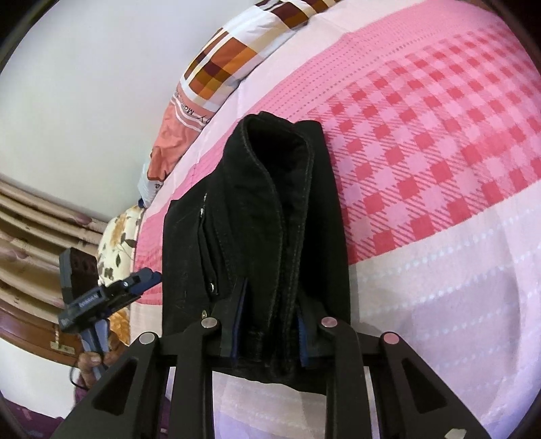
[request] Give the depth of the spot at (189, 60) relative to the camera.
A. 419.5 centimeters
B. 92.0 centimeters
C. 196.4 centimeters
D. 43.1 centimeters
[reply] D.
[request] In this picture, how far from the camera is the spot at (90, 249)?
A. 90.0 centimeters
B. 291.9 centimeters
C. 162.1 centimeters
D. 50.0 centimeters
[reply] A.
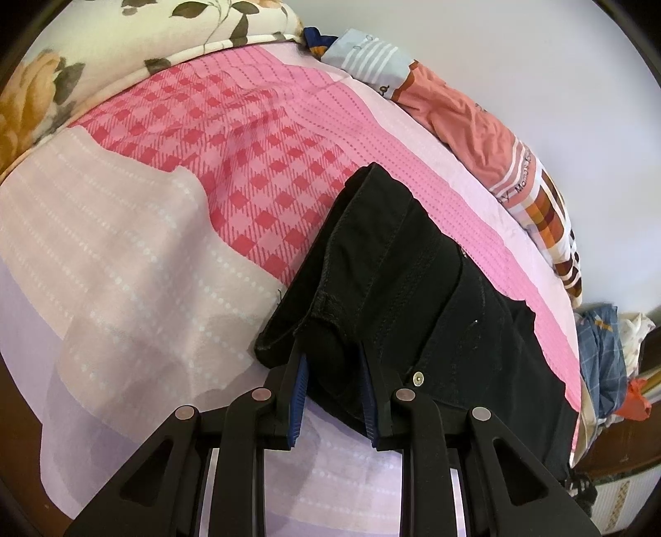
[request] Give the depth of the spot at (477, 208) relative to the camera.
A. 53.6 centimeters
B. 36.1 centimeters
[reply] B.
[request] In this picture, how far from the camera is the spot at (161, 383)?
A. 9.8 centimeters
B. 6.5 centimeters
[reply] A.
